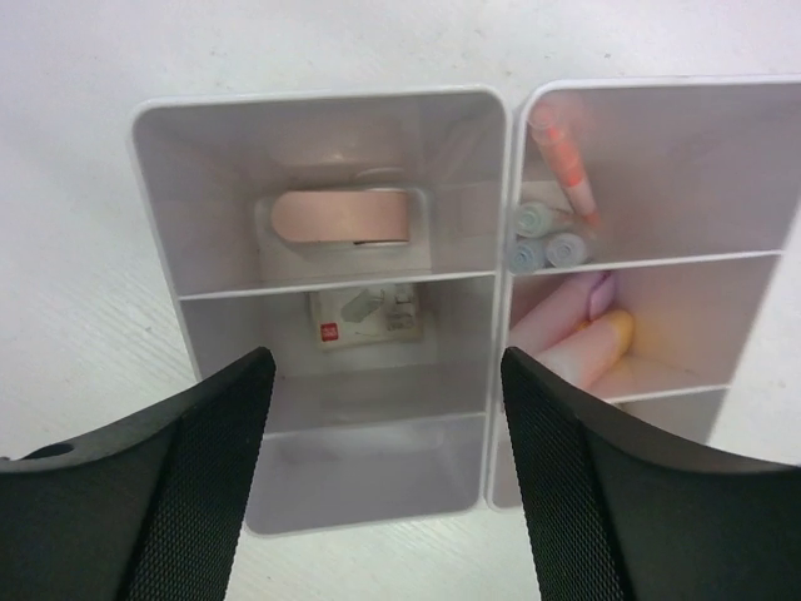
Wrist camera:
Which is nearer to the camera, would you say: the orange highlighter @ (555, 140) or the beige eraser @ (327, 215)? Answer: the orange highlighter
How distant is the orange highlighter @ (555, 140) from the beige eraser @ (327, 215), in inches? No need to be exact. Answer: 4 in
